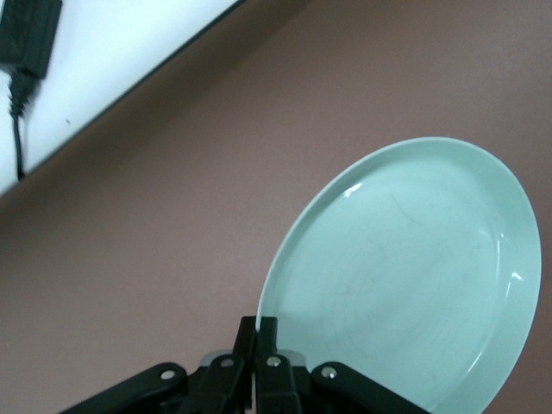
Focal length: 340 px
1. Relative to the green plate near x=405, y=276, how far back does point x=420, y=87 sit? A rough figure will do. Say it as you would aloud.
sixteen centimetres
